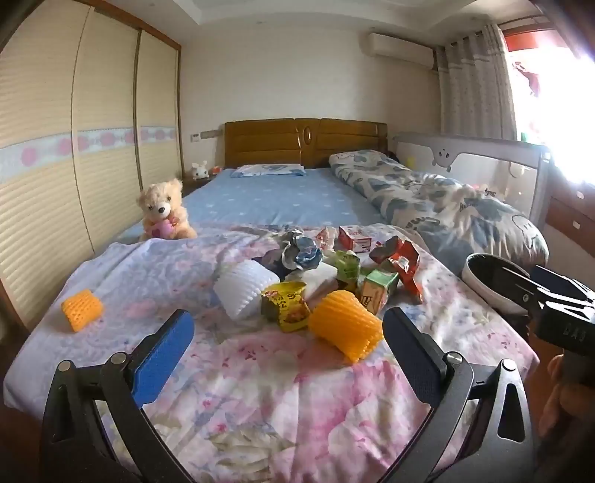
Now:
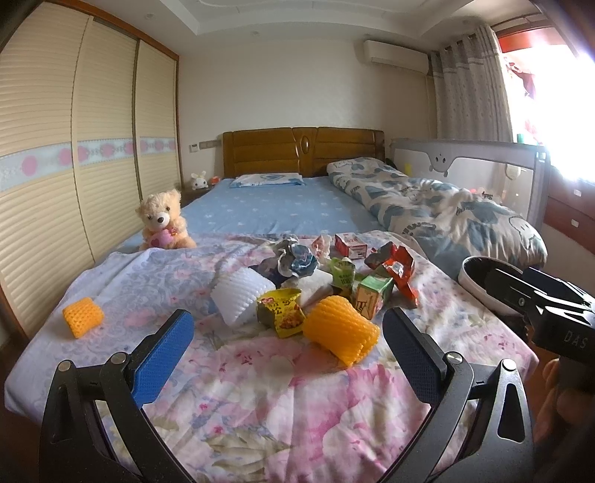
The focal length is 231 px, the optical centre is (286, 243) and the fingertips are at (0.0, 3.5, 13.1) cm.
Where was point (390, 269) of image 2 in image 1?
[396, 264]
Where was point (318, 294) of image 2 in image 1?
[322, 287]
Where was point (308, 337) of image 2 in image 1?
[313, 332]
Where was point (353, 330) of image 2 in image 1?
[359, 326]
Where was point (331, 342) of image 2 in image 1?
[336, 337]
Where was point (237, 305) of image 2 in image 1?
[240, 299]
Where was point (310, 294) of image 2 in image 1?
[315, 288]
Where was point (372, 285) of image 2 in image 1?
[378, 280]
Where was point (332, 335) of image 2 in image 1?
[337, 330]
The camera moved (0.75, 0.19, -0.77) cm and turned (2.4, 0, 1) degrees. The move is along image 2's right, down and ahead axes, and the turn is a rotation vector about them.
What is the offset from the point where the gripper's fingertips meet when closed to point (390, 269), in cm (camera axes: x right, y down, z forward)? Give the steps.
Match in image 1: (396, 264)
Lens distortion: small
With the camera's turn undone = (396, 264) rotated by (-2.4, 0, -1) degrees = (397, 272)
Parallax in x = 397 - 390 = 7 px, too small to triangulate
Estimated depth ≈ 31.4 cm
Right of the camera ≈ 15.3 cm
Down from the camera ≈ 3.8 cm
From the fingertips = (right, down, depth) - fingertips = (15.3, 3.8, 31.4) - (0.0, 3.5, 13.1) = (15.3, 0.3, 18.3) cm
Would the fingertips close on that exact spot? no
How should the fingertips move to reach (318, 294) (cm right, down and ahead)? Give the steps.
Match in image 1: (322, 287)
Lens distortion: small
With the camera's turn undone = (322, 287) rotated by (-2.4, 0, -1) degrees = (323, 296)
Parallax in x = 323 - 318 = 5 px, too small to triangulate
Estimated depth ≈ 34.3 cm
Right of the camera = (x - centre x) * depth / focal length = (318 - 286) * 34.3 / 231 = 4.8 cm
Down from the camera = (y - centre y) * depth / focal length = (294 - 243) * 34.3 / 231 = 7.6 cm
From the fingertips = (right, down, depth) - fingertips = (4.8, 7.6, 34.3) - (0.0, 3.5, 13.1) = (4.8, 4.1, 21.2) cm
Would the fingertips close on that exact spot? no
